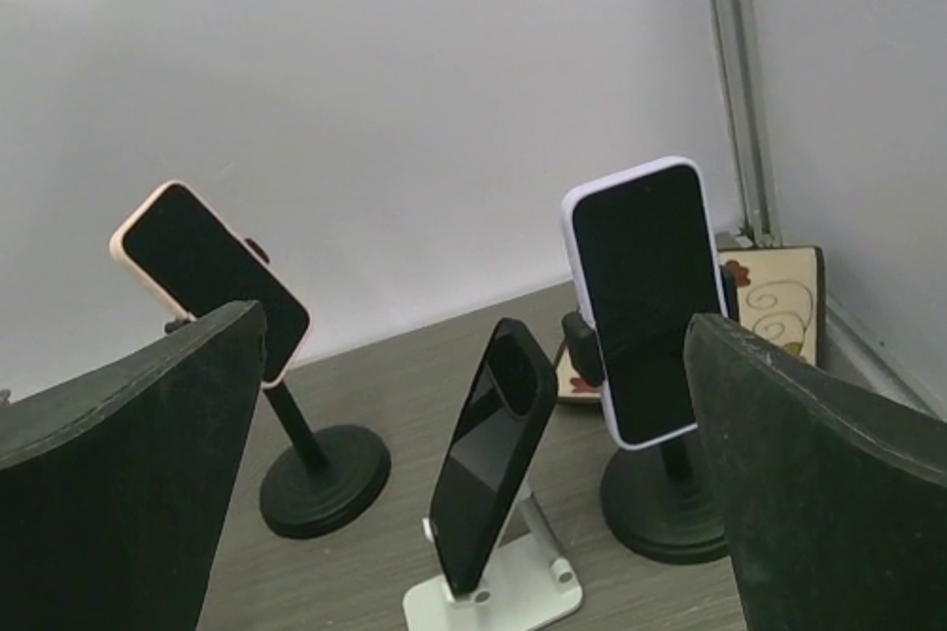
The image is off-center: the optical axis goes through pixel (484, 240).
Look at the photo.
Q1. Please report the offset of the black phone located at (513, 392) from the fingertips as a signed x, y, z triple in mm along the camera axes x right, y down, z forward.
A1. (18, 63, 247)

